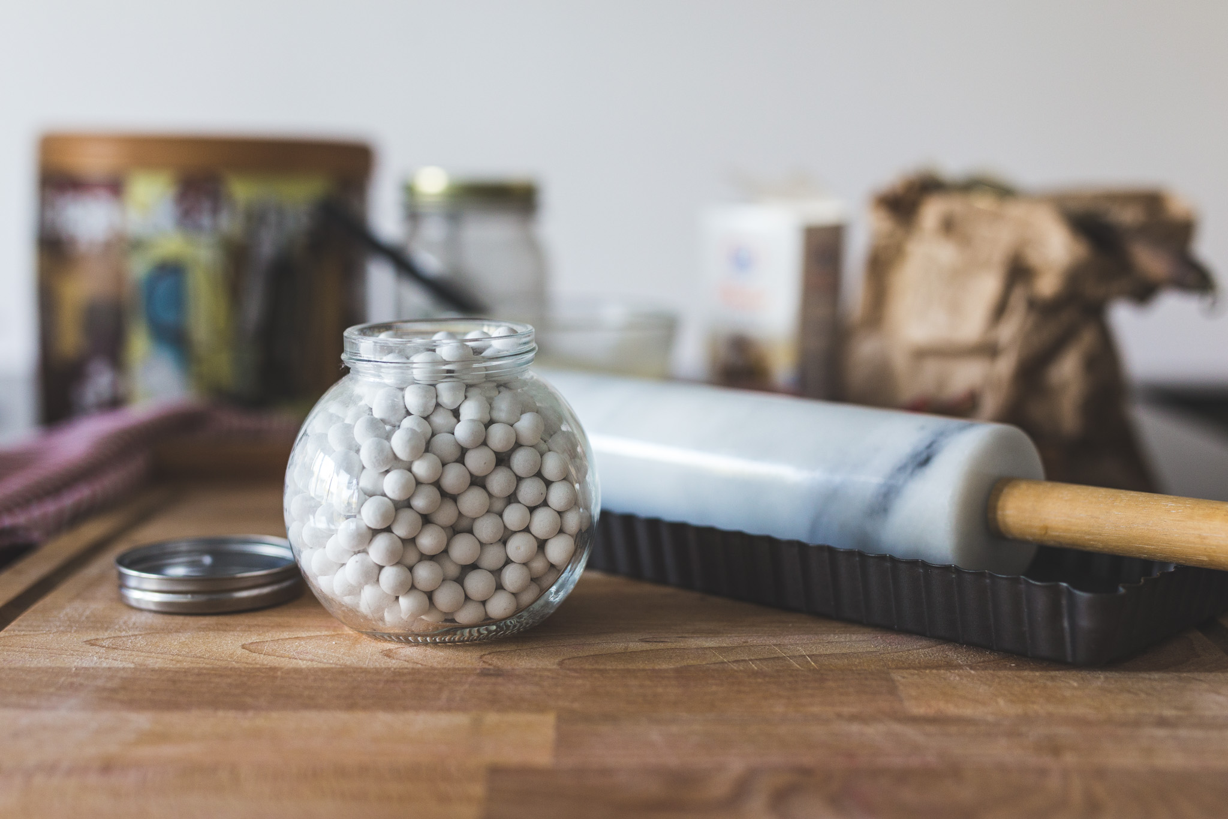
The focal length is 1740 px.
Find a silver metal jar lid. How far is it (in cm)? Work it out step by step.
Pixel: (209, 573)
Endpoints: (120, 578), (297, 571)
Apparent size = sqrt((297 - 120)^2 + (578 - 571)^2) = 177 px
True size: about 6.4 cm
Depth = focal length * true size / apparent size = 1740 * 6.4 / 177 = 62.9 cm
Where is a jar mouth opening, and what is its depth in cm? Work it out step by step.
Pixel: (440, 340)
Endpoints: (344, 342), (533, 338)
Apparent size = sqrt((533 - 344)^2 + (342 - 338)^2) = 189 px
True size: about 6.3 cm
Depth = focal length * true size / apparent size = 1740 * 6.3 / 189 = 58.0 cm
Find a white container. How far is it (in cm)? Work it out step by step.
Pixel: (773, 294)
Endpoints: (773, 200), (777, 389)
Apparent size = sqrt((777 - 773)^2 + (389 - 200)^2) = 189 px
True size: about 9.6 cm
Depth = focal length * true size / apparent size = 1740 * 9.6 / 189 = 88.4 cm
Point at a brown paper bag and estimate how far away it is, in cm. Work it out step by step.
Pixel: (1014, 309)
Endpoints: (863, 295), (1210, 291)
Apparent size = sqrt((1210 - 863)^2 + (295 - 291)^2) = 347 px
True size: about 16.5 cm
Depth = focal length * true size / apparent size = 1740 * 16.5 / 347 = 82.7 cm
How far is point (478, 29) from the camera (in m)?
1.20
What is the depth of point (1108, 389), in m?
0.84
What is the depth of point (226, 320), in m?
0.85
